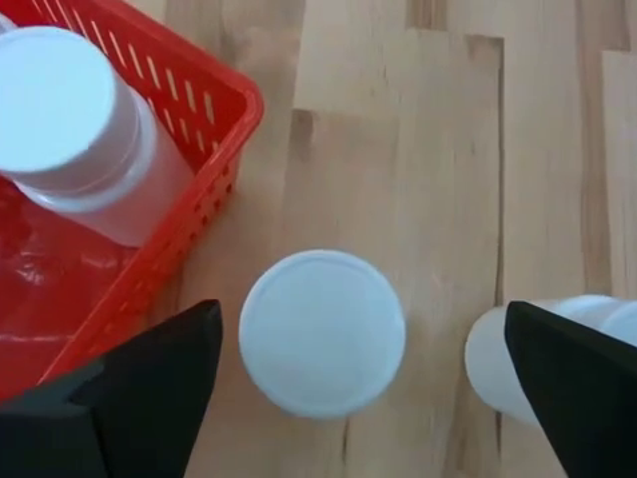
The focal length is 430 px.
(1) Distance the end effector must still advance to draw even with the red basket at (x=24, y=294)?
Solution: roughly 1.8 inches
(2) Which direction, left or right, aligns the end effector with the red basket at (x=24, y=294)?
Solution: left
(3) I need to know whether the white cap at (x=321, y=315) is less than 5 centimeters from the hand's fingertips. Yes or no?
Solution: yes
